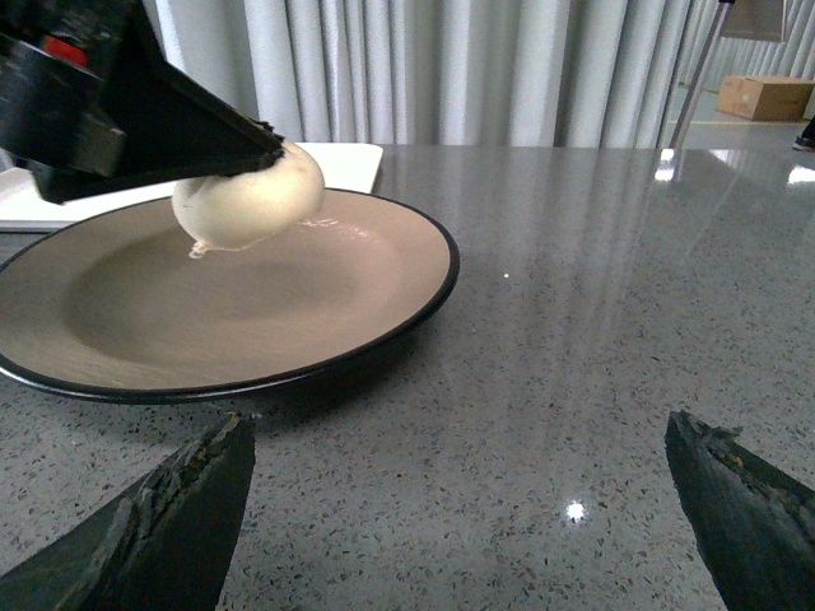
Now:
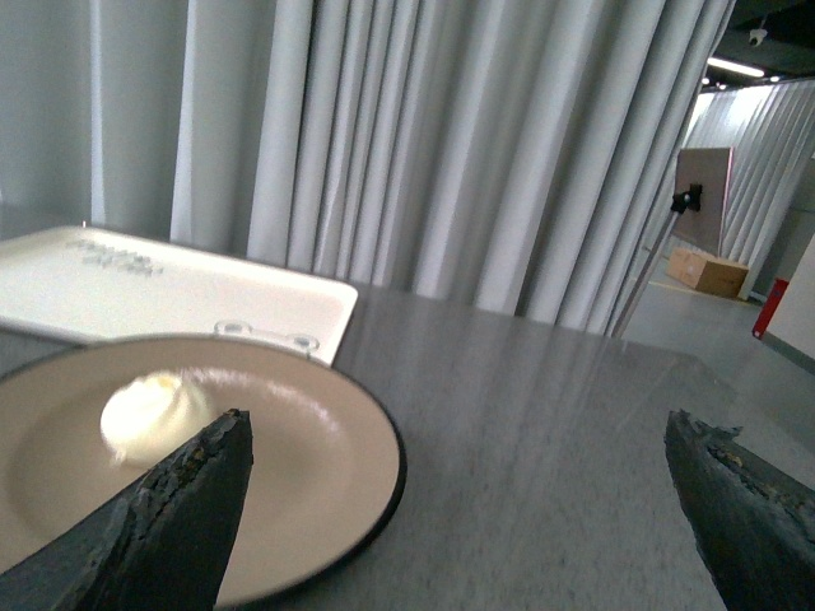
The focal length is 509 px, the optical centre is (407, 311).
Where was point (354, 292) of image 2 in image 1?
[378, 148]
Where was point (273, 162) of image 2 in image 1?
[264, 25]
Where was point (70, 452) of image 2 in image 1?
[115, 297]
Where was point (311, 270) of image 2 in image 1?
[331, 139]
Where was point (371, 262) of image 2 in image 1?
[391, 120]
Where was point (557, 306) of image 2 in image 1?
[598, 130]
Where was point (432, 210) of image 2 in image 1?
[445, 44]
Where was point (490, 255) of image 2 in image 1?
[518, 83]
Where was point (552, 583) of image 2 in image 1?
[634, 352]
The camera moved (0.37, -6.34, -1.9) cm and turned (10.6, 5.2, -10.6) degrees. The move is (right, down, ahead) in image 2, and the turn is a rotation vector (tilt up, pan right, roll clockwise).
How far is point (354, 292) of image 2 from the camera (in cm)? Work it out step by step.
In image 1: (378, 148)
Lens distortion: small
Corrected for the turn = (378, 148) rotated by (-10.6, -5.2, 10.6) degrees = (355, 239)
Shift in y = 239 - 292 = -53 px
Pixels from centre = 239 - 311 = -72 px
Depth = (focal length * move down - pixels from centre * move ahead) / shift = (509 * (-6.34) - (-72) * (-1.9)) / (-53) = (-3227.06 - 136.8) / (-53) = -3363.86 / (-53) = 63.5 cm
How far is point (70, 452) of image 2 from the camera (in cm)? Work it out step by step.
In image 1: (115, 297)
Lens distortion: small
Corrected for the turn = (115, 297) rotated by (-10.6, -5.2, 10.6) degrees = (49, 332)
Shift in y = 332 - 452 = -120 px
Pixels from centre = 332 - 311 = 21 px
Depth = (focal length * move down - pixels from centre * move ahead) / shift = (509 * (-6.34) - 21 * (-1.9)) / (-120) = (-3227.06 - (-39.9)) / (-120) = -3187.16 / (-120) = 26.6 cm
